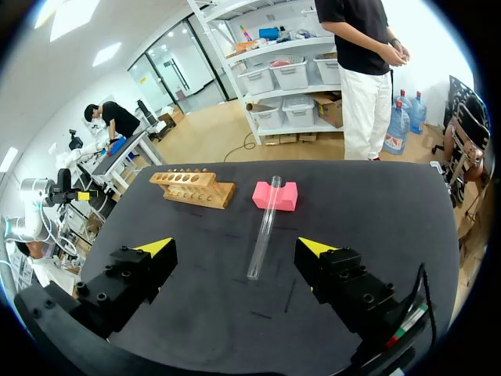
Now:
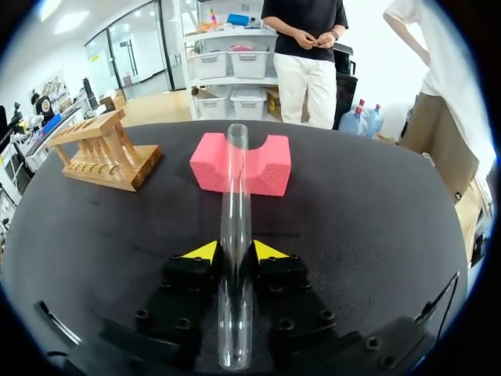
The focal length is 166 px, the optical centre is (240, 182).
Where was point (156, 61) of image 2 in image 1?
[203, 72]
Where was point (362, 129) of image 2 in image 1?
[404, 124]
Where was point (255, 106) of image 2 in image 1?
[305, 113]
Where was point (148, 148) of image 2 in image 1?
[227, 185]
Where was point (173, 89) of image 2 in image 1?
[227, 99]
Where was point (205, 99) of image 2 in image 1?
[260, 111]
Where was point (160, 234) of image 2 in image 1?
[239, 229]
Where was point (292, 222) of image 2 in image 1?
[296, 224]
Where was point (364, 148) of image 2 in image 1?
[360, 173]
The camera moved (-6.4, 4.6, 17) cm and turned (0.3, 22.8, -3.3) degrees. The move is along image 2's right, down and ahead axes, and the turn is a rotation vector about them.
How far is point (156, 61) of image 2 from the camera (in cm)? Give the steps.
Same point in image 1: (203, 72)
Lens distortion: too large to triangulate
Depth ~ 289.3 cm
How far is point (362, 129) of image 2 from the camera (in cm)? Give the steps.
Same point in image 1: (404, 124)
Lens distortion: too large to triangulate
Depth ~ 103.7 cm
